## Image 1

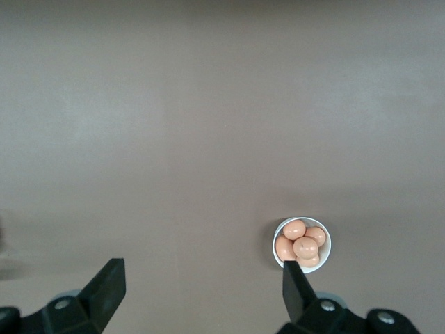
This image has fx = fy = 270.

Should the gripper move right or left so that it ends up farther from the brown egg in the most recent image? left
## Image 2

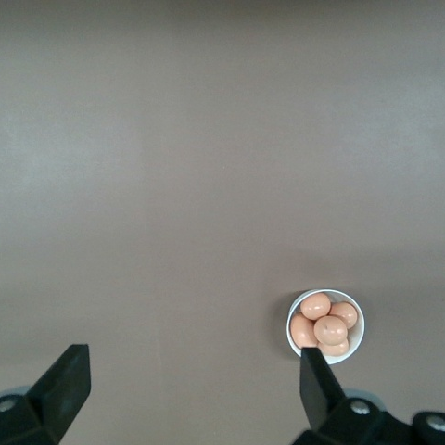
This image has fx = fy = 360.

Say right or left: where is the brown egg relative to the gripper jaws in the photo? right
